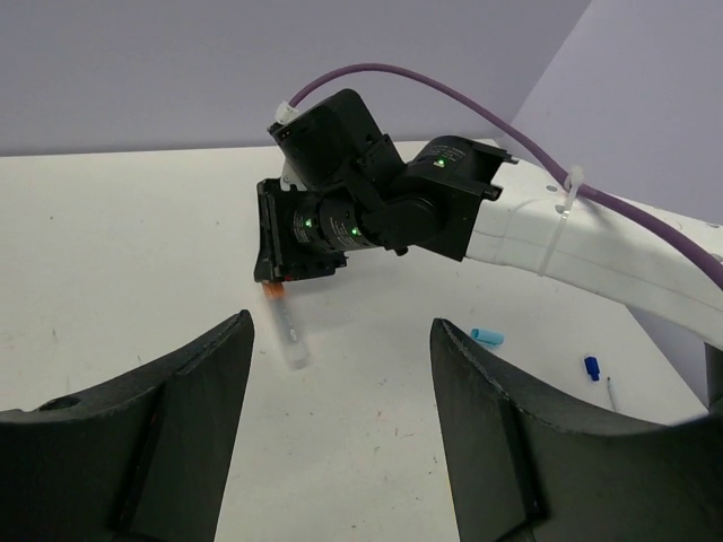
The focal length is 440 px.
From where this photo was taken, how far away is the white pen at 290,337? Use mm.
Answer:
Depth: 521 millimeters.
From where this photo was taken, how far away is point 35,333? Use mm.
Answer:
Depth: 437 millimeters.
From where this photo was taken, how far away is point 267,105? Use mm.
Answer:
Depth: 641 millimeters.
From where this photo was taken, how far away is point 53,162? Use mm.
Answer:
Depth: 560 millimeters.
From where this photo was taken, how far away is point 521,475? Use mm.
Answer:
Depth: 69 millimeters.
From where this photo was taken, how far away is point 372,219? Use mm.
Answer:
Depth: 321 millimeters.
